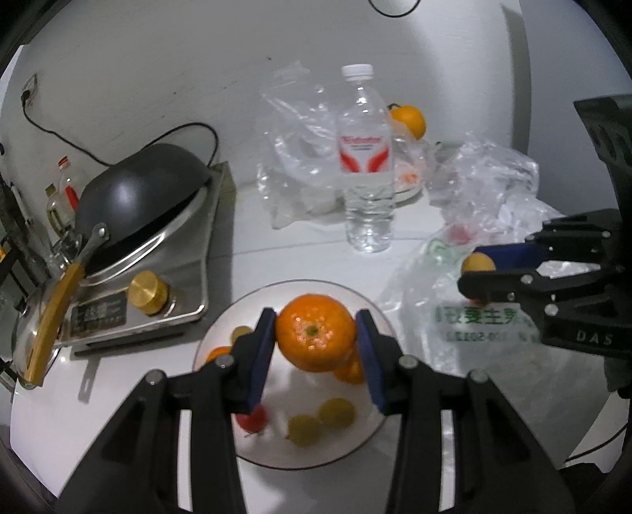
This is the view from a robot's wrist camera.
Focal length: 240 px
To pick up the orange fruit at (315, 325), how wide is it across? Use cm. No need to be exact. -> 4
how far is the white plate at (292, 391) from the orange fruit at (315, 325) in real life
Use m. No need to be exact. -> 0.12
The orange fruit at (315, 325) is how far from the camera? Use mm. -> 102
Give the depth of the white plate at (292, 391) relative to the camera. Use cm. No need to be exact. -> 18
